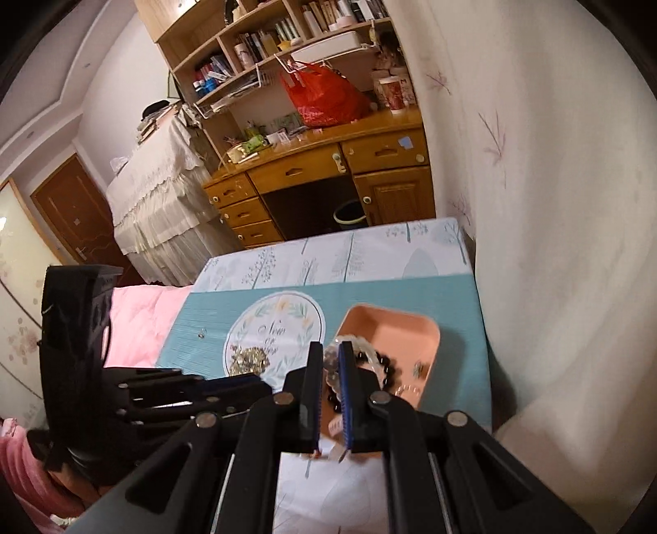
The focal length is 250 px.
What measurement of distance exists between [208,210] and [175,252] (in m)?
0.50

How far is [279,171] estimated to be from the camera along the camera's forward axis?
105.9 cm

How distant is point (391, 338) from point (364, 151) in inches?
31.87

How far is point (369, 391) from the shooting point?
8.6 cm

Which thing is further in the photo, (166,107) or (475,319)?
(166,107)

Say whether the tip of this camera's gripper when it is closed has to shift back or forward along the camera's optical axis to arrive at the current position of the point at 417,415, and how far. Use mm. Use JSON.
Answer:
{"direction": "back", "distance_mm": 62}

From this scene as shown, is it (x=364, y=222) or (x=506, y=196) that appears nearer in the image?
(x=506, y=196)

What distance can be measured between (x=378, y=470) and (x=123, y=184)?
2.47 m

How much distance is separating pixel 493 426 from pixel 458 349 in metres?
0.12

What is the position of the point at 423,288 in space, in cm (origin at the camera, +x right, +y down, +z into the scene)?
(14.7, 0.8, 37.3)

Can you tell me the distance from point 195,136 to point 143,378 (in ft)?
5.16

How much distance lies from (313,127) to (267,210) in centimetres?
49.9

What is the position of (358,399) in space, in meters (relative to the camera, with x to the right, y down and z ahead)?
(0.010, 0.041, 0.080)

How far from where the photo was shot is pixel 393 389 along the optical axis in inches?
11.28

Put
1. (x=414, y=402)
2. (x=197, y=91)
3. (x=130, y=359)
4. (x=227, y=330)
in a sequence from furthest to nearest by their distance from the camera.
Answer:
(x=197, y=91)
(x=130, y=359)
(x=227, y=330)
(x=414, y=402)

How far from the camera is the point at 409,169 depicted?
2.917ft

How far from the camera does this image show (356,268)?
454 mm

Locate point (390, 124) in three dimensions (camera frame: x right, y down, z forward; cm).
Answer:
(23.1, -60.0, 79.5)

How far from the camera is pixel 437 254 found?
40.6cm

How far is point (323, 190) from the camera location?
5.039 feet

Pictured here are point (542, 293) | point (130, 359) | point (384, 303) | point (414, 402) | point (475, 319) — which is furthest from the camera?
point (130, 359)

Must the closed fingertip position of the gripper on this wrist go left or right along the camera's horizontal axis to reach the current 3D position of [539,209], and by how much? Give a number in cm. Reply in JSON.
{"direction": "right", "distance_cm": 14.1}

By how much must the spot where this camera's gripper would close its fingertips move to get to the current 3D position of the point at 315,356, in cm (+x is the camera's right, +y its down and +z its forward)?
(-0.7, -0.4, -2.4)

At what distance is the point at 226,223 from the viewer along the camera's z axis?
1500 millimetres

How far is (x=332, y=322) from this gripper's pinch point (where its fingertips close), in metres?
0.27

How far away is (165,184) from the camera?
1258 mm

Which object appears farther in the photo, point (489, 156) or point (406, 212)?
point (406, 212)
